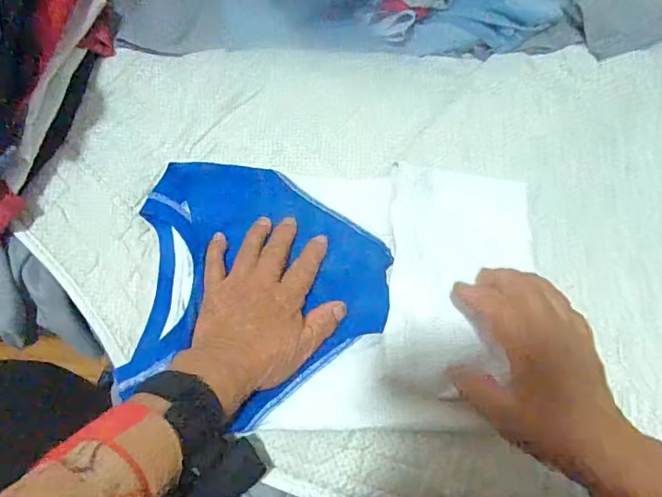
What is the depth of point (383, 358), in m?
0.42
